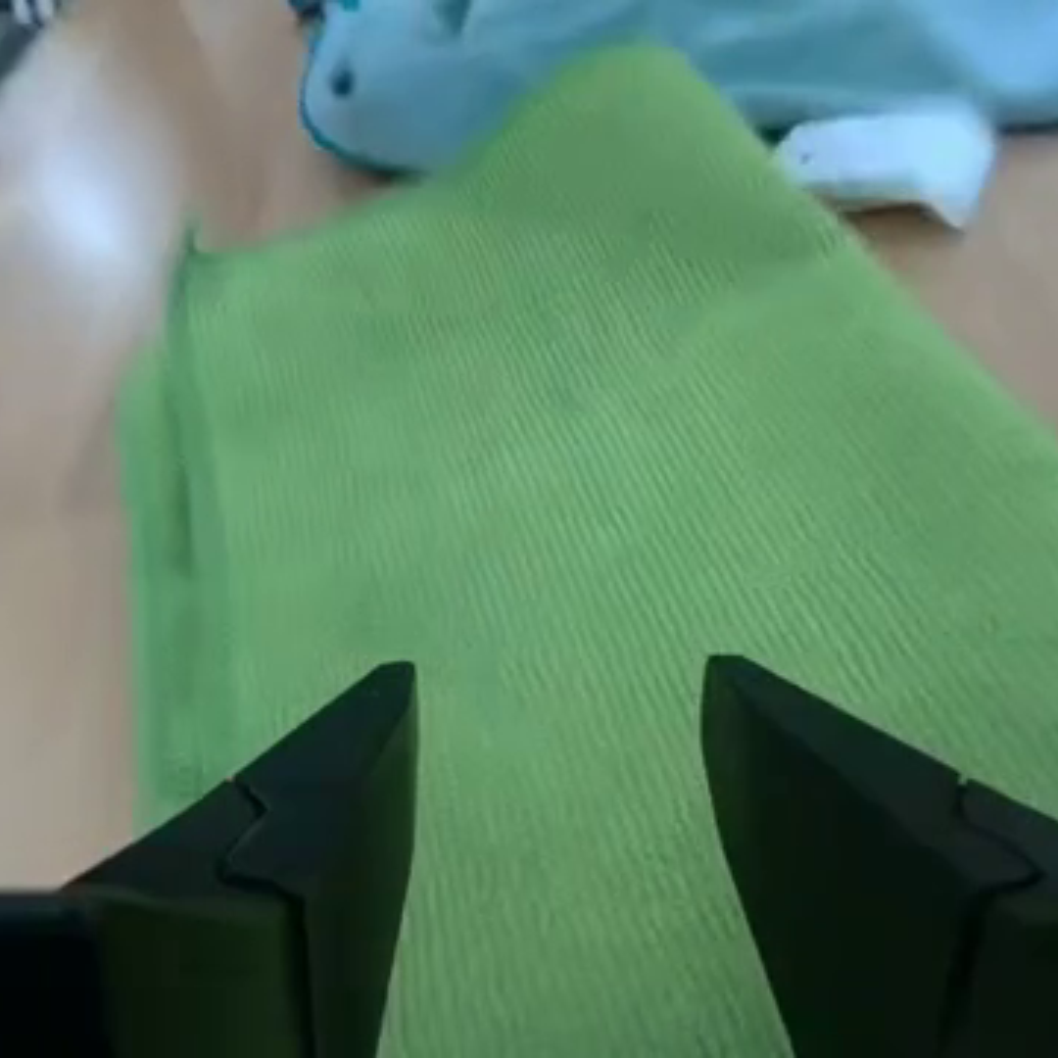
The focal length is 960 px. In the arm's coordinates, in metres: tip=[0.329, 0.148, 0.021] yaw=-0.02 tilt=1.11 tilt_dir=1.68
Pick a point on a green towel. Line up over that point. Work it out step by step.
Green towel: at (568, 439)
Going straight down, the gripper lands at: (595, 804)
Offset right in the image ~ 0.003 m
Offset up in the image ~ 0.069 m
Image right, in the arm's axes = (cos(yaw), sin(yaw)) = (cos(-0.02), sin(-0.02)) = (1.000, -0.020)
Image up, in the arm's axes = (-sin(yaw), cos(yaw)) = (0.020, 1.000)
Move = offset right * image right + offset up * image up = 0.003 * (1.000, -0.020) + 0.069 * (0.020, 1.000) = (0.004, 0.069) m
Target = tip + move = (0.329, 0.148) + (0.004, 0.069) = (0.333, 0.217) m
Length of the move = sqrt(0.004**2 + 0.069**2) = 0.069 m
Lined up to begin with (within 0.02 m)? 0.069 >= 0.02, so no
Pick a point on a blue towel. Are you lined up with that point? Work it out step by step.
Blue towel: at (424, 63)
Going straight down, the gripper lands at: (595, 804)
Offset right in the image ~ -0.023 m
Offset up in the image ~ 0.203 m
Image right, in the arm's axes = (cos(yaw), sin(yaw)) = (cos(-0.02), sin(-0.02)) = (1.000, -0.020)
Image up, in the arm's axes = (-sin(yaw), cos(yaw)) = (0.020, 1.000)
Move = offset right * image right + offset up * image up = -0.023 * (1.000, -0.020) + 0.203 * (0.020, 1.000) = (-0.019, 0.203) m
Target = tip + move = (0.329, 0.148) + (-0.019, 0.203) = (0.310, 0.351) m
Length of the move = sqrt((-0.019)**2 + 0.203**2) = 0.204 m
Lined up (within 0.02 m)? 0.204 >= 0.02, so no
